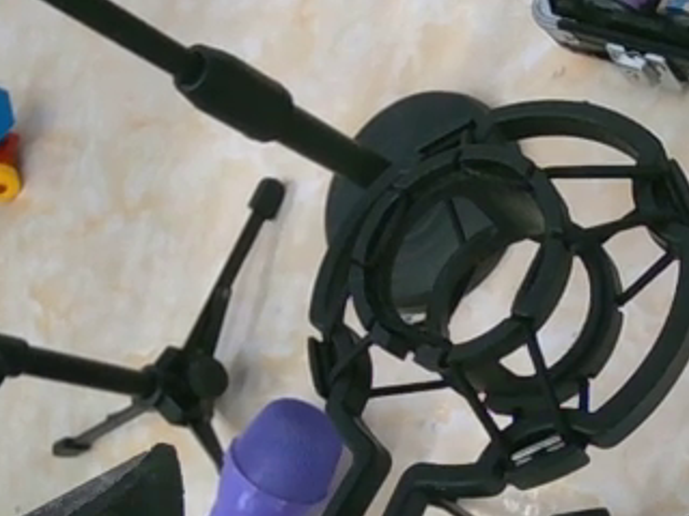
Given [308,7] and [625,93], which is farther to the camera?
[308,7]

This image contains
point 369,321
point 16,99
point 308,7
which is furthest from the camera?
point 16,99

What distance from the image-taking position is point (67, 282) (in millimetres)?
638

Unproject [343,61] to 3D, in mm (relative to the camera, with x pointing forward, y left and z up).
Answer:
(529, -2, 107)

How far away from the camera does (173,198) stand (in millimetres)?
592

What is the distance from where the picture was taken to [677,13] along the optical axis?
0.354 m

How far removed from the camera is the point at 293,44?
0.560 m

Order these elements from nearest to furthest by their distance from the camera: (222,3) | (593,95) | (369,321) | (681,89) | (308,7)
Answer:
1. (369,321)
2. (681,89)
3. (593,95)
4. (308,7)
5. (222,3)

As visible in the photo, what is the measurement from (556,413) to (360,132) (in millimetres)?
313

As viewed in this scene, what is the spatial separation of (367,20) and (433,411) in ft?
0.742

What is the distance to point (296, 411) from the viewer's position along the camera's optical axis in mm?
414

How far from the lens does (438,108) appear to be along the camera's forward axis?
17.94 inches

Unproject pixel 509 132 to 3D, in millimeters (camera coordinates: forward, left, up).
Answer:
(227, -41, 31)

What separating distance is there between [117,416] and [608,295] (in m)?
0.375

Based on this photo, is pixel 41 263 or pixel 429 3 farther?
pixel 41 263

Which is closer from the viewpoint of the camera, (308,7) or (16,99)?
(308,7)

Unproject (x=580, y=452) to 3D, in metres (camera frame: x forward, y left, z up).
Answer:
(0.184, -0.048, -0.040)

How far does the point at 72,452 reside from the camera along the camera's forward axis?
1.887 feet

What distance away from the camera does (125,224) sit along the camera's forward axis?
0.615m

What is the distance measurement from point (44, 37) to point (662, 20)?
519 mm

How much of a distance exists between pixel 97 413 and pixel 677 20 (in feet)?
1.322

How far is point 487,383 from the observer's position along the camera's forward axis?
19.8cm

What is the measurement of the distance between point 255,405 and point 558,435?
32.8 cm
